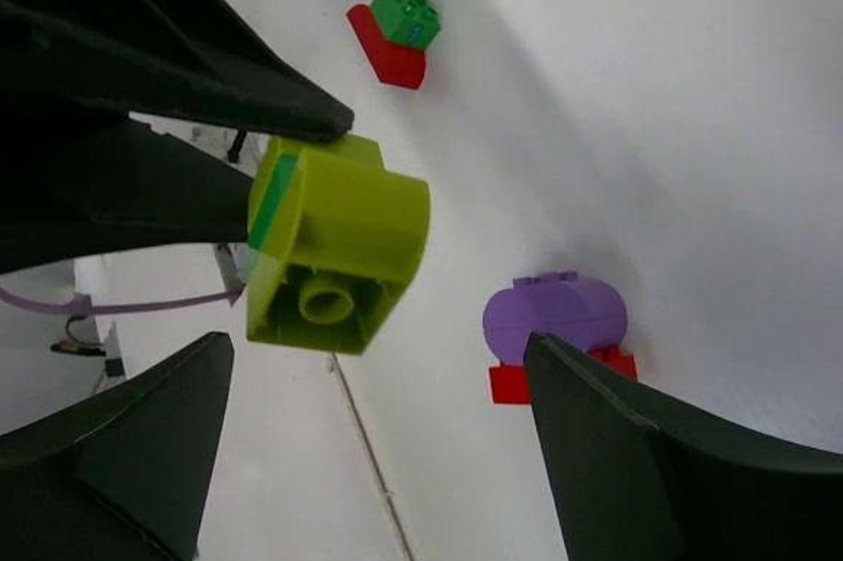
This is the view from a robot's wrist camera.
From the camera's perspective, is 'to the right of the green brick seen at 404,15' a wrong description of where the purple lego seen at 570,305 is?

no

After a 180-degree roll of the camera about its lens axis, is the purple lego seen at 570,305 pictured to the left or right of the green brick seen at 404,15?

left

